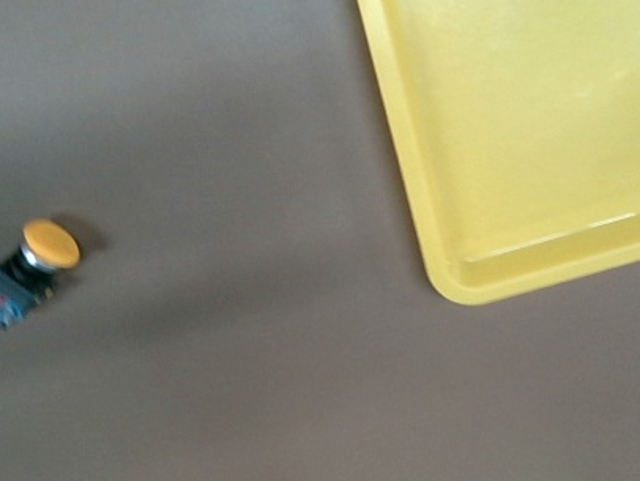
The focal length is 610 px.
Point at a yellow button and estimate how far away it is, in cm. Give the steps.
Location: (52, 246)
Edge pixels: (29, 223), (72, 265)
Apparent size = sqrt((72 - 29)^2 + (265 - 223)^2) = 60 px
Actual size ≈ 3.9 cm
Distance from the camera = focal length * actual size / apparent size = 610 * 3.9 / 60 = 39.6 cm
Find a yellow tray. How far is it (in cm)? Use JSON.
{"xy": [606, 104], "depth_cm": 43.0}
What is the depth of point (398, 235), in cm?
46.3
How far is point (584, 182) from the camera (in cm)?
45.6
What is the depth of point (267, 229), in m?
0.452
